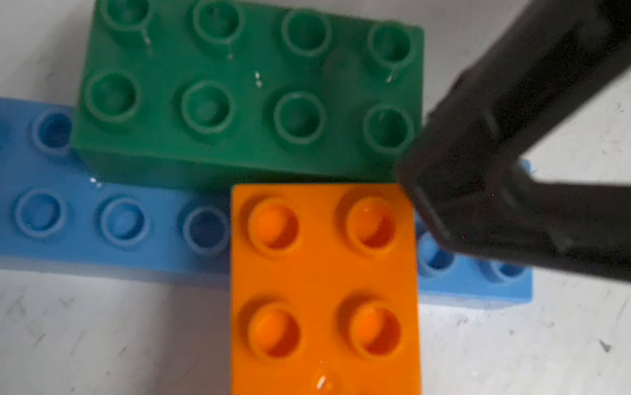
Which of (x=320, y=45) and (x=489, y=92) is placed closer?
(x=489, y=92)

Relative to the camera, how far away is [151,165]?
102 mm

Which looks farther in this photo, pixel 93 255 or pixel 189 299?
pixel 189 299

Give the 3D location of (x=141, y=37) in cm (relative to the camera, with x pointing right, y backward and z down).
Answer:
(-3.1, -10.0, -2.6)

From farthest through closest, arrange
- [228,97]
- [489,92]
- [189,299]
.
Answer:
[189,299] > [228,97] > [489,92]

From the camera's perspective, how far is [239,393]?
8.7cm

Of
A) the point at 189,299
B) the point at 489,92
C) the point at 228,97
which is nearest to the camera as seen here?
the point at 489,92

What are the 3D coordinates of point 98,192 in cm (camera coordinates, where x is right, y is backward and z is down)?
(-4.3, -11.1, -0.1)

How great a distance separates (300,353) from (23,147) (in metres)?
0.07

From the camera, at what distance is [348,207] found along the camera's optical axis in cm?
9.5

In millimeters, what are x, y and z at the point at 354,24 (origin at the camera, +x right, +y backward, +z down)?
(8, -107, -31)

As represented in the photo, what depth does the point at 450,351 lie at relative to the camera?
0.13m

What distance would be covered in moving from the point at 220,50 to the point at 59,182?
0.04m

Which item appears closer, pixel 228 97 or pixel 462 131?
pixel 462 131

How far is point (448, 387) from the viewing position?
13.1cm

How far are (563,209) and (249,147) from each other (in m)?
0.06

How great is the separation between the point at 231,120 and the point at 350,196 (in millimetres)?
24

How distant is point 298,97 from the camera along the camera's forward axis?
3.91 inches

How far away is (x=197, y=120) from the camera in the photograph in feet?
0.33

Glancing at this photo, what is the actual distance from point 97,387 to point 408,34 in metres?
0.10

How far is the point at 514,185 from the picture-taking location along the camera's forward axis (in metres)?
0.06

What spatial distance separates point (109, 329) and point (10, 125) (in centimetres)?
4.6

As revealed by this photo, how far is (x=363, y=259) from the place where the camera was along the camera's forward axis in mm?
93
